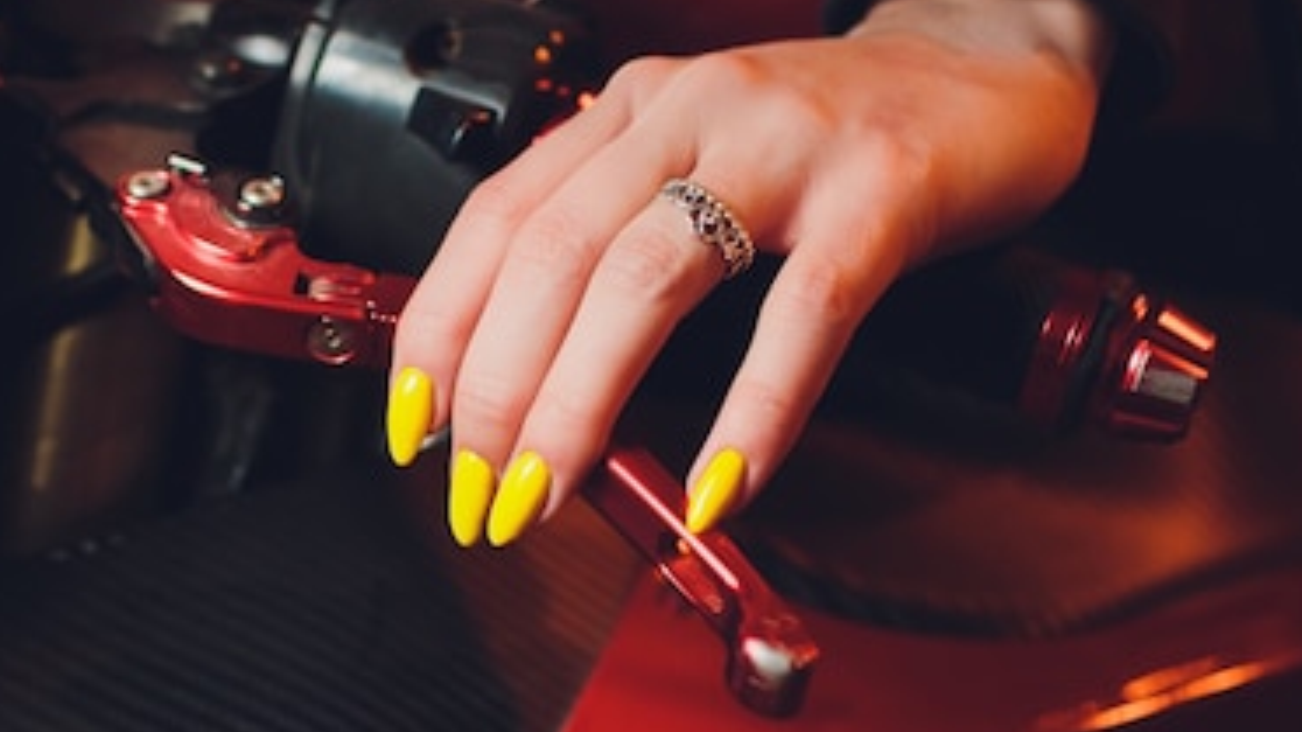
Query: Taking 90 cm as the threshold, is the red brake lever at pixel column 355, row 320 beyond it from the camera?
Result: No
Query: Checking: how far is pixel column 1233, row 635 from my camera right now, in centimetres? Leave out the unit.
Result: 71.3
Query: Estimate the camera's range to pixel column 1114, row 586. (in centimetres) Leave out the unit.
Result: 73.8
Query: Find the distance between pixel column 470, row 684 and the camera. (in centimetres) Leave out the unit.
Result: 66.8
